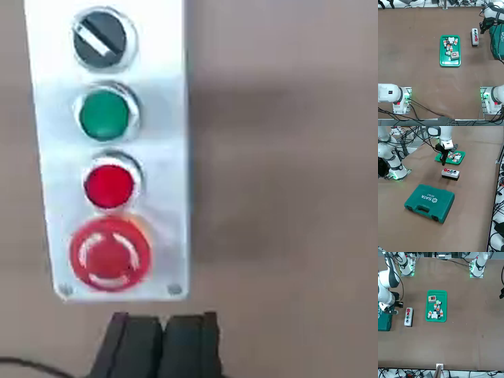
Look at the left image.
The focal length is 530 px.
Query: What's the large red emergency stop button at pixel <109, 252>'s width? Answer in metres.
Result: Roughly 0.038 metres.
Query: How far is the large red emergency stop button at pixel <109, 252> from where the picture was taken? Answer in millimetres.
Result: Roughly 248 millimetres.
